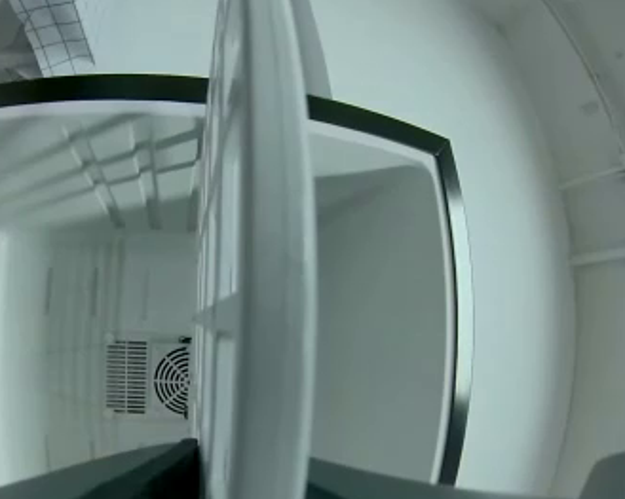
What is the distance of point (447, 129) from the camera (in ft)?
2.98

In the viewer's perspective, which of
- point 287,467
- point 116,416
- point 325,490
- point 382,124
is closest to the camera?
point 287,467

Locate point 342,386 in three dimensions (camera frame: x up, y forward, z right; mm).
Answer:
(-128, 265, 35)

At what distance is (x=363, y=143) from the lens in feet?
0.64

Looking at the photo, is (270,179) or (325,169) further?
(325,169)

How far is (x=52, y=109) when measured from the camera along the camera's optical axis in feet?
0.37

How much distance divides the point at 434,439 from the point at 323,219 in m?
0.21

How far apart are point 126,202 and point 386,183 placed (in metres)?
0.22

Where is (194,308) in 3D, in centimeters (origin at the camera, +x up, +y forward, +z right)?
(-6.7, 30.5, -13.2)

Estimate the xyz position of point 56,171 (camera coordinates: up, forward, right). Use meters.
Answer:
(0.068, 0.156, -0.181)

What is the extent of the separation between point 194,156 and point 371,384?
226 mm

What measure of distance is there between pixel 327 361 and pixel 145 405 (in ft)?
0.70

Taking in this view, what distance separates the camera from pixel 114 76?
0.13 meters

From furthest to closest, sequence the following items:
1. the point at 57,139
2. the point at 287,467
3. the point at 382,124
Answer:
the point at 382,124 > the point at 57,139 > the point at 287,467

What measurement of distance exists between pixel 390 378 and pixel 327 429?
10.4 cm

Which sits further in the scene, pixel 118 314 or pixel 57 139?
pixel 118 314

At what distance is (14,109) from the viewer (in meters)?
0.10

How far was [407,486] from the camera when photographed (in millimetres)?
66

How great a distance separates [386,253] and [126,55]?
75.8 cm

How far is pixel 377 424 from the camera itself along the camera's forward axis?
0.22 m

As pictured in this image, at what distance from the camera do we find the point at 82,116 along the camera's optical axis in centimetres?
12.1

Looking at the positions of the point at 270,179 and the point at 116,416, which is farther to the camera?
the point at 116,416

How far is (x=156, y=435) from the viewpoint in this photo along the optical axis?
25.0 cm
